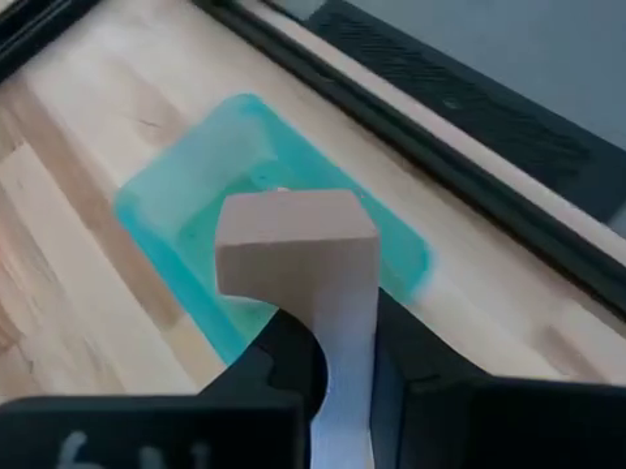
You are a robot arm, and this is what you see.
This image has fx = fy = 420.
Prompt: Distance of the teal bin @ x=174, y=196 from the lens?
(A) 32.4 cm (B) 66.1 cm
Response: (A) 32.4 cm

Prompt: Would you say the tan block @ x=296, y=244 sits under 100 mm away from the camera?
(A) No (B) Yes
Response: (B) Yes

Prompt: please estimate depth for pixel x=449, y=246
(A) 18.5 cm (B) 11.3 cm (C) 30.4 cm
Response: (C) 30.4 cm

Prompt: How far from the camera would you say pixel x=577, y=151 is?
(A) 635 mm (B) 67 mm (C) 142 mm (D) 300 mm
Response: (A) 635 mm

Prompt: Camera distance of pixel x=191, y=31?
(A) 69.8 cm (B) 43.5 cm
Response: (B) 43.5 cm

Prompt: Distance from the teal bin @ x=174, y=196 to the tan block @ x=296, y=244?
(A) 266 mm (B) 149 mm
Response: (A) 266 mm

